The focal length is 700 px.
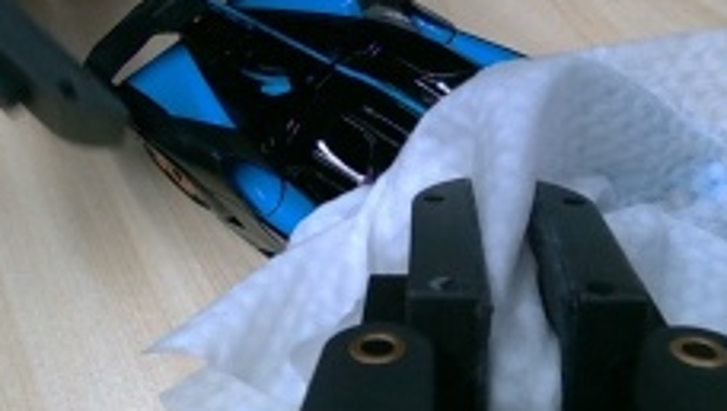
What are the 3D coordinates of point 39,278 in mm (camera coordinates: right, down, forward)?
(-75, 17, 169)

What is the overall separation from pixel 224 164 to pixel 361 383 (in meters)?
0.089

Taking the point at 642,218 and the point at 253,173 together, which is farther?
the point at 253,173

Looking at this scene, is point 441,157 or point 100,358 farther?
point 100,358

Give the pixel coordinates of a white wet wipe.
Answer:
(712, 189)

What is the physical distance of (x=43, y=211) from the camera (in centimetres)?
18.1

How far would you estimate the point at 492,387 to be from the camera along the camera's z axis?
79mm

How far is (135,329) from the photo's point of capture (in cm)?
15.6

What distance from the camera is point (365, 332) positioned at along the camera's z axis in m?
0.072

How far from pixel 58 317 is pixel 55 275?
12mm

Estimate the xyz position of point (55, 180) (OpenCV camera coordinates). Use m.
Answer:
(-0.079, -0.007, 0.187)

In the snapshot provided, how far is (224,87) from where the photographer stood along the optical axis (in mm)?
155

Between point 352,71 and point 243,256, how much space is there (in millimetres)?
48

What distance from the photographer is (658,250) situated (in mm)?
103

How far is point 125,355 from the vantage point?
152mm

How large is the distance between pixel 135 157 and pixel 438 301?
134 millimetres

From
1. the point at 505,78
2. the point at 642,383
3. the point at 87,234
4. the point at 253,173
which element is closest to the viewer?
the point at 642,383

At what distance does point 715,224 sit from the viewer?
4.16 inches
